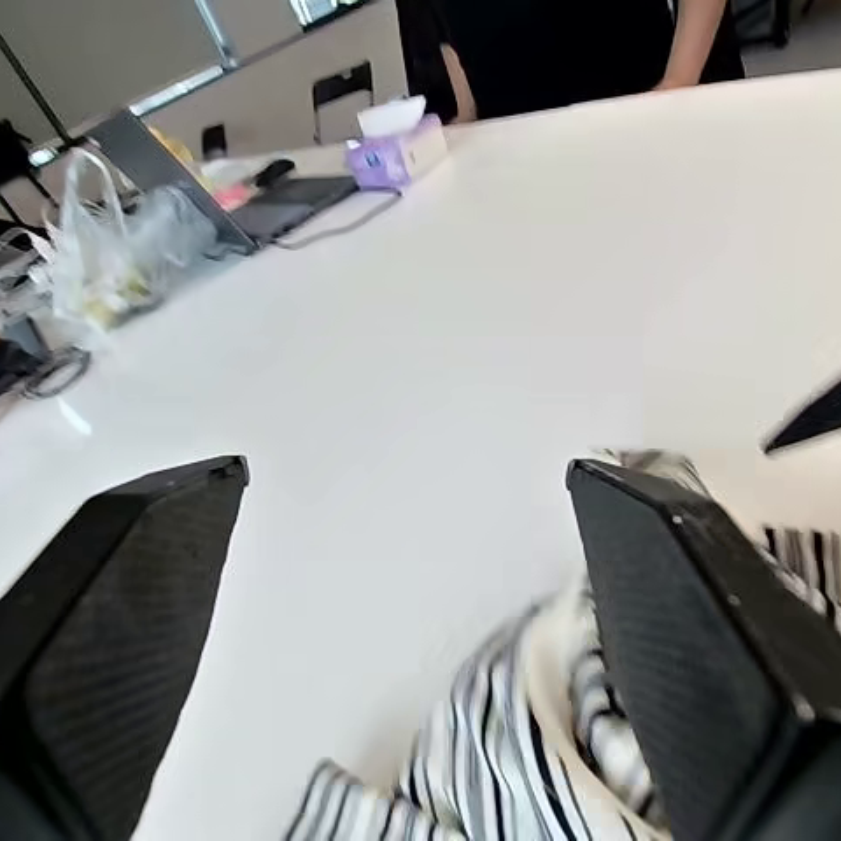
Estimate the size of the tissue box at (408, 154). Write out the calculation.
Physical size ≈ 14.4 cm
Edge pixels: (353, 172), (445, 142)
Apparent size = sqrt((445 - 353)^2 + (172 - 142)^2) = 97 px
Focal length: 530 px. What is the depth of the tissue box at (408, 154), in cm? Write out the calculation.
Distance from the camera = focal length * physical size / apparent size = 530 * 14.4 / 97 = 78.7 cm
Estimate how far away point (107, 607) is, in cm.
6.1
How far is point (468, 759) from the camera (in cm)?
18.9
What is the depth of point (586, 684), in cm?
18.9
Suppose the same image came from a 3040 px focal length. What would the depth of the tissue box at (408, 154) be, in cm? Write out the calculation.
Distance from the camera = focal length * physical size / apparent size = 3040 * 14.4 / 97 = 451.3 cm
